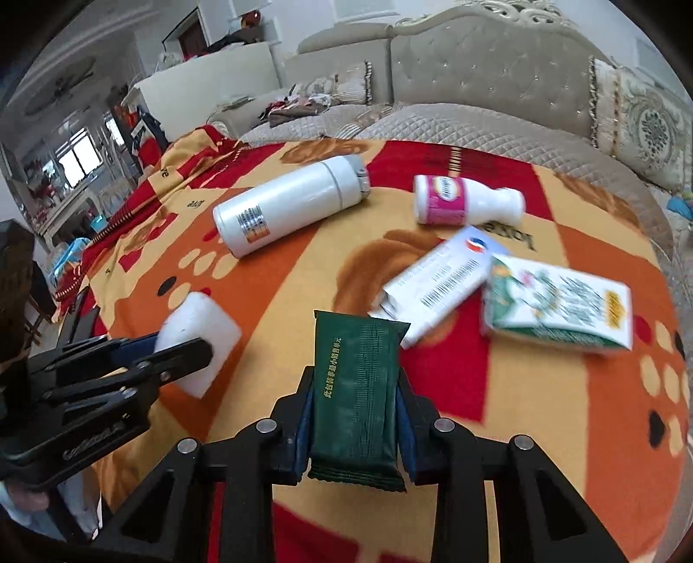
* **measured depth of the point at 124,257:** 40 centimeters
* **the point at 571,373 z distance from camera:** 15 centimeters
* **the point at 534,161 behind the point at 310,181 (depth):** 41 centimeters
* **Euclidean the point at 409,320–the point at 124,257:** 57 centimeters
